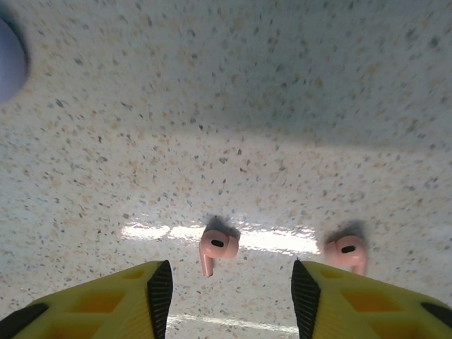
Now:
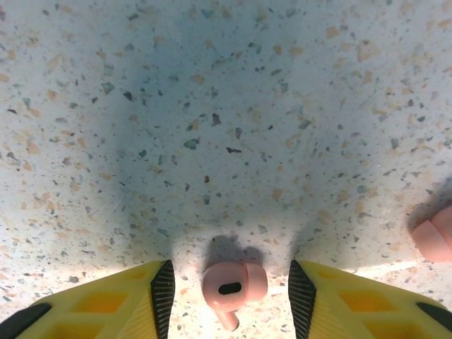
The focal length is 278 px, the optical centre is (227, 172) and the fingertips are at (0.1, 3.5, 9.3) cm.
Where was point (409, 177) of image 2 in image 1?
[329, 214]
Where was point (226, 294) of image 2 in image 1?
[214, 245]
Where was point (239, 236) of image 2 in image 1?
[230, 219]
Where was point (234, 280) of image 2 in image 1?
[221, 240]
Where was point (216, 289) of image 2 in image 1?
[210, 241]
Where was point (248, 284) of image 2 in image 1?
[227, 246]
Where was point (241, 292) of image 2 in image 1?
[222, 248]
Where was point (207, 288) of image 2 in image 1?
[204, 240]
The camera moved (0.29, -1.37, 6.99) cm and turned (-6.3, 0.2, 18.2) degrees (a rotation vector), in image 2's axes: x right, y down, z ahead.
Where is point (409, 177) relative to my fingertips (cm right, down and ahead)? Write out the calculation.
Same point in image 1: (329, 214)
Lens distortion: small
With the camera's turn undone = (329, 214) rotated by (6.3, -0.2, -18.2) degrees = (331, 150)
Shift in x = 331 - 409 = -78 px
Pixels from centre = 331 - 227 = 104 px
Depth = (focal length * move right - pixels from centre * move ahead) / shift = (278 * 0.29 - 104 * 6.99) / (-78) = (80.62 - 726.96) / (-78) = -646.34 / (-78) = 8.3 cm
Right of the camera = (x - centre x) * depth / focal length = (409 - 227) * 8.3 / 278 = 5.4 cm
Down from the camera = (y - centre y) * depth / focal length = (177 - 172) * 8.3 / 278 = 0.1 cm
From the fingertips = (right, down, depth) - fingertips = (5.4, 0.1, 8.3) - (0.1, 3.5, 9.3) = (5.3, -3.4, -1.0) cm
Would closing now pinch that exact spot? no
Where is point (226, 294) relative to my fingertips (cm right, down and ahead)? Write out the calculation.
Same point in image 1: (214, 245)
Lens distortion: small
With the camera's turn undone = (214, 245) rotated by (6.3, -0.2, -18.2) degrees = (232, 214)
Shift in y = 214 - 294 = -80 px
Pixels from centre = 214 - 172 = 42 px
Depth = (focal length * move down - pixels from centre * move ahead) / shift = (278 * (-1.37) - 42 * 6.99) / (-80) = (-380.86 - 293.58) / (-80) = -674.44 / (-80) = 8.4 cm
Right of the camera = (x - centre x) * depth / focal length = (226 - 227) * 8.4 / 278 = 0.0 cm
Down from the camera = (y - centre y) * depth / focal length = (294 - 172) * 8.4 / 278 = 3.7 cm
From the fingertips = (right, down, depth) - fingertips = (0.0, 3.7, 8.4) - (0.1, 3.5, 9.3) = (-0.1, 0.2, -0.9) cm
Would closing now pinch that exact spot? yes
